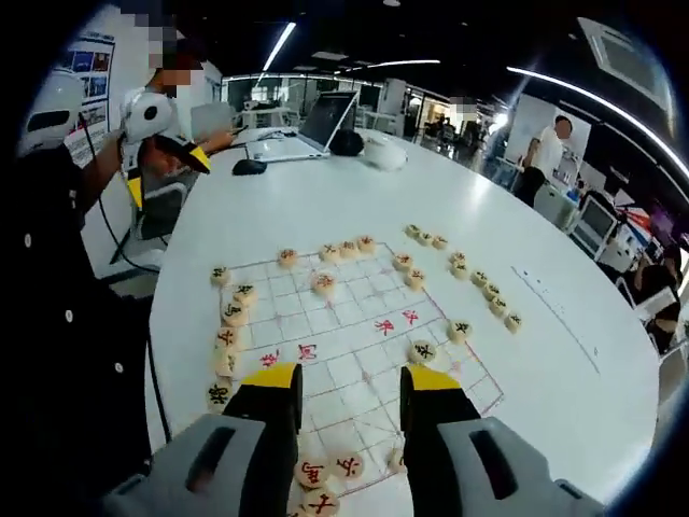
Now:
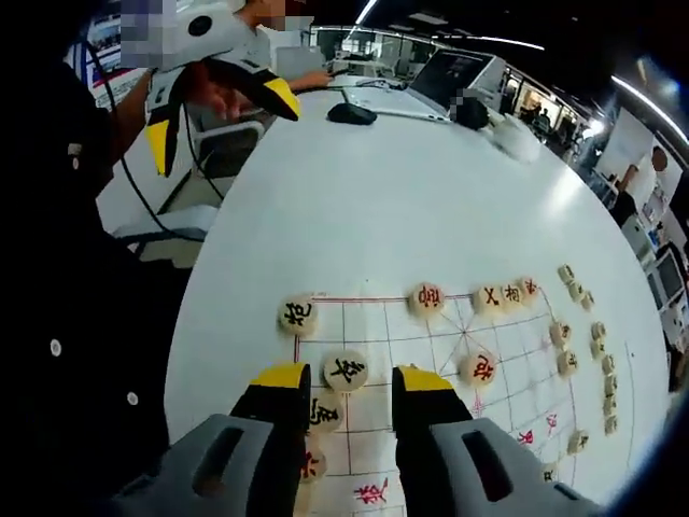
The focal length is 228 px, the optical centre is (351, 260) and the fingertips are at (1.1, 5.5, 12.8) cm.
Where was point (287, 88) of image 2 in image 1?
[203, 154]
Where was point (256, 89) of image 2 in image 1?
[185, 156]
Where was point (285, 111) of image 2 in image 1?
[204, 169]
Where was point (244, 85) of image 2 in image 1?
[178, 153]
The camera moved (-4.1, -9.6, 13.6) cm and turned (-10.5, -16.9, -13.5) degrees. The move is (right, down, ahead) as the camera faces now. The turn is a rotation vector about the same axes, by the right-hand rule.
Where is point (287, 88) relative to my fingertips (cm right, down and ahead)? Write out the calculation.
Same point in image 1: (203, 154)
Lens distortion: too large to triangulate
Depth: about 14.5 cm
Right of the camera: about -5.3 cm
Down from the camera: about -14.4 cm
From the fingertips = (right, down, depth) - fingertips = (-5.3, -14.4, 14.5) - (1.1, 5.5, 12.8) = (-6.4, -19.9, 1.7) cm
Between the fingers? no
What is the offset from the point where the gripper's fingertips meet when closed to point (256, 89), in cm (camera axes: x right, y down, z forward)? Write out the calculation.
Same point in image 1: (185, 156)
Lens distortion: too large to triangulate
Depth: about 14.4 cm
Right of the camera: about -8.2 cm
Down from the camera: about -14.9 cm
From the fingertips = (right, down, depth) - fingertips = (-8.2, -14.9, 14.4) - (1.1, 5.5, 12.8) = (-9.3, -20.4, 1.6) cm
Between the fingers? no
